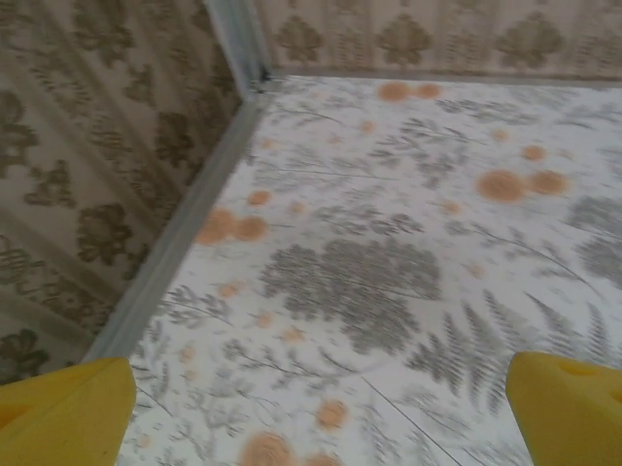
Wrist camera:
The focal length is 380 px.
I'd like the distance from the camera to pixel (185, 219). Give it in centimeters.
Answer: 40.7cm.
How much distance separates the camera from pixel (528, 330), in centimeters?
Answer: 27.8cm.
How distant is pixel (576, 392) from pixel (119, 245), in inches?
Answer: 16.6in.
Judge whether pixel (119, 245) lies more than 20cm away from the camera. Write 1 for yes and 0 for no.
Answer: 1
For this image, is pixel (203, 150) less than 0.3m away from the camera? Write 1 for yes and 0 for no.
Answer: 0
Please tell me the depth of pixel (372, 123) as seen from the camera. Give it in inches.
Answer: 17.0in.
